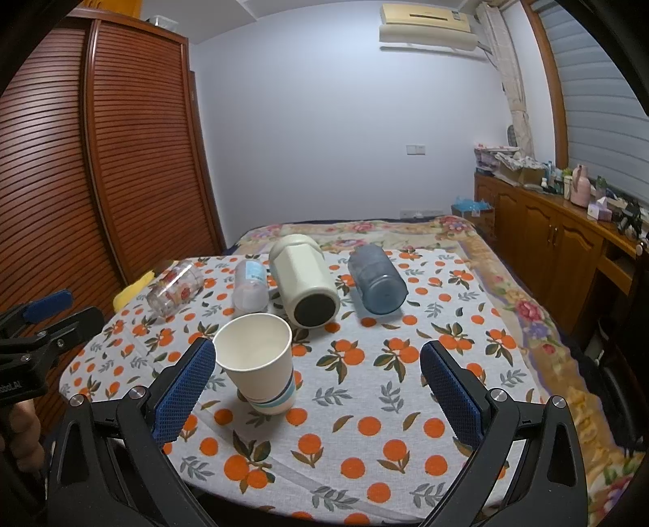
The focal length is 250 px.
[request] Which of the spot at pixel x=520, y=344 and the spot at pixel x=330, y=310 is at the front, depth-wise?
[reply] The spot at pixel x=330, y=310.
[request] Has the spot at pixel x=511, y=362 got more than 20 inches of space between it and the camera?
[reply] No.
[request] I need to know which of the spot at pixel x=192, y=167 and the spot at pixel x=431, y=179 is farther from the camera.
[reply] The spot at pixel x=431, y=179.
[request] Which sits further from the lens, the spot at pixel x=118, y=181 or the spot at pixel x=289, y=281?
[reply] The spot at pixel x=118, y=181.
